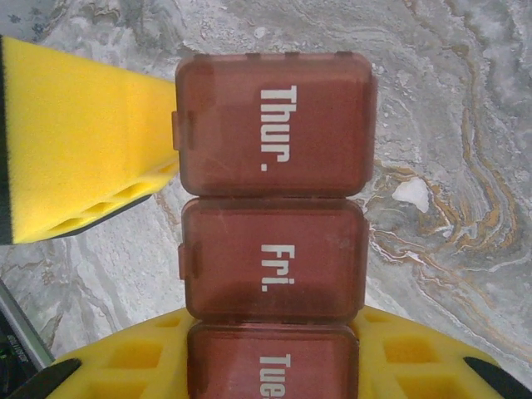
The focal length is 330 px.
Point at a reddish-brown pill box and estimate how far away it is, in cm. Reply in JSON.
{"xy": [279, 124], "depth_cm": 6.5}
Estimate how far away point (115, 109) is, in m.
0.080
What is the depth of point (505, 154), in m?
0.175
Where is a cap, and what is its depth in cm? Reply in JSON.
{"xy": [274, 259], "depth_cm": 6.9}
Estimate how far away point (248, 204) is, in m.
0.069
